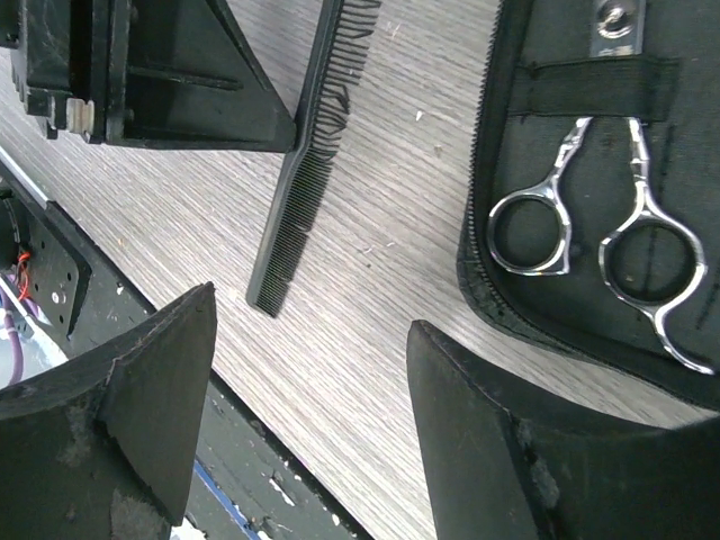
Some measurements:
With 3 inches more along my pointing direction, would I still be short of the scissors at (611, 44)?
no
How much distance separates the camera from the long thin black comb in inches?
8
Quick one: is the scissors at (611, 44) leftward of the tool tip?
no
